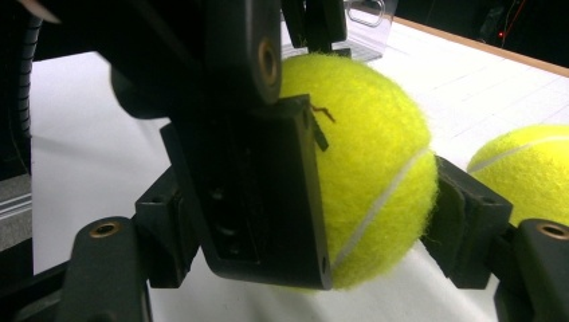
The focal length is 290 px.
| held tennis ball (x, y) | 376,168 |
